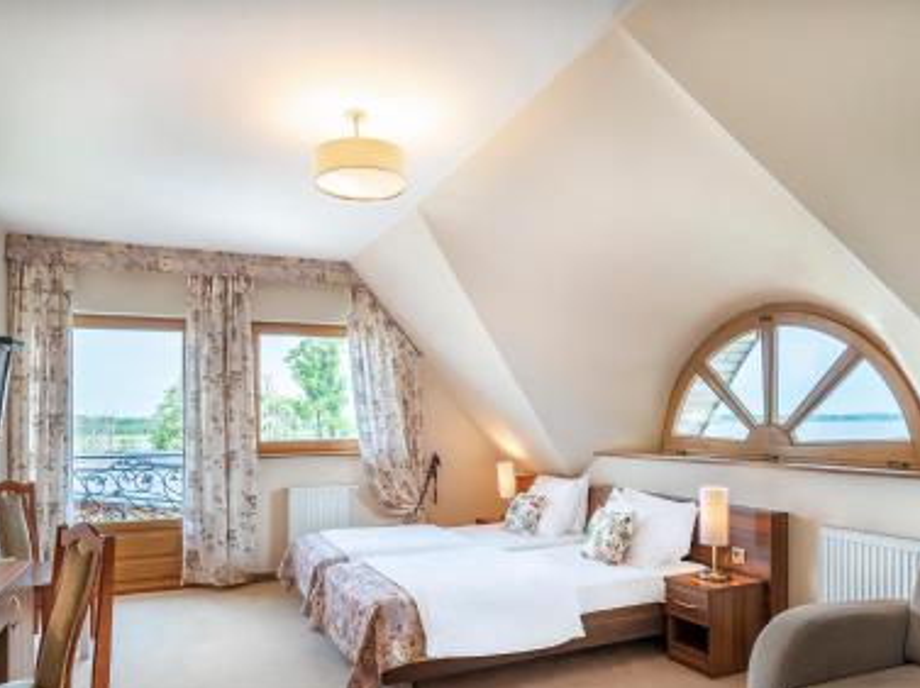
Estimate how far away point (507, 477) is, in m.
5.816
